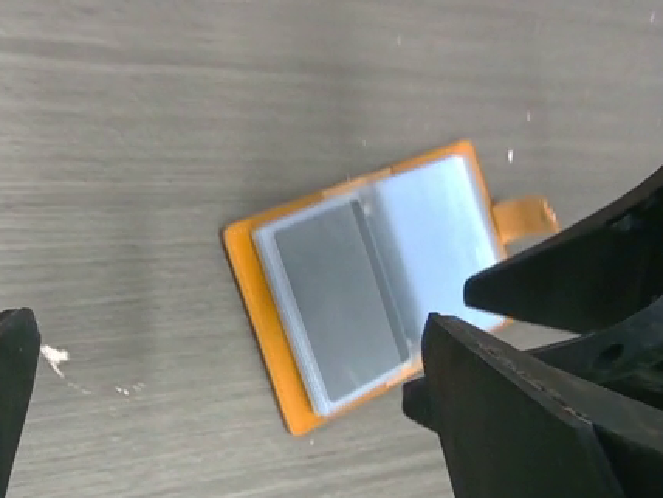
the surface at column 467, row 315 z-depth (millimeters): 365
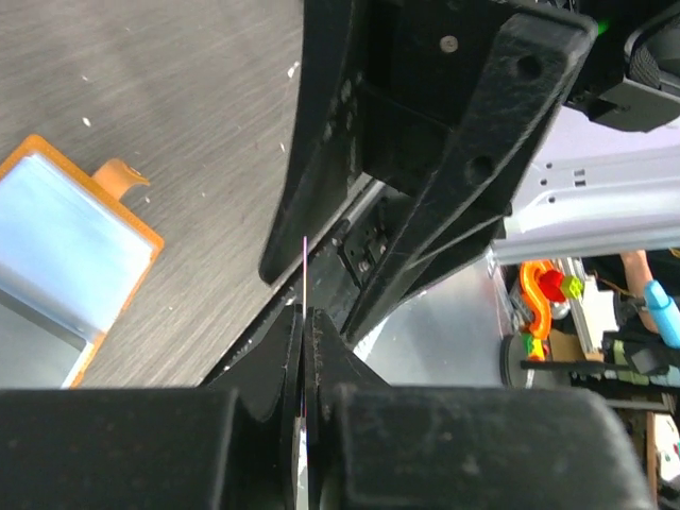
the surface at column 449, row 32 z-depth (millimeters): 149
